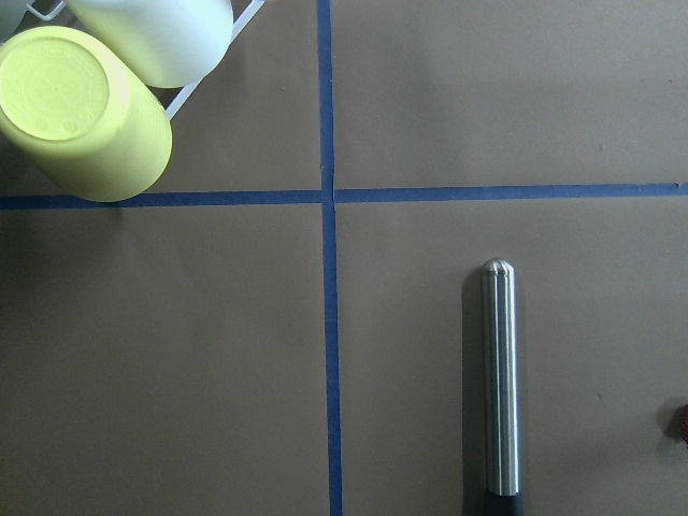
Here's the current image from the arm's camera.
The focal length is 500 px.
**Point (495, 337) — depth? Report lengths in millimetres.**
Around 367 mm.

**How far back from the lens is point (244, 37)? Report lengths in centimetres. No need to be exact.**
Around 36 cm.

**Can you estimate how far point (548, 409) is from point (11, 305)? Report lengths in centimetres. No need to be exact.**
Around 41 cm.

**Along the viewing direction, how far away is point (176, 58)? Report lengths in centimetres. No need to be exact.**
Around 26 cm.

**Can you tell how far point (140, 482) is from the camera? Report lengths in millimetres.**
Around 379 mm.

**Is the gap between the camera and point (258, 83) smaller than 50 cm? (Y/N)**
Y.

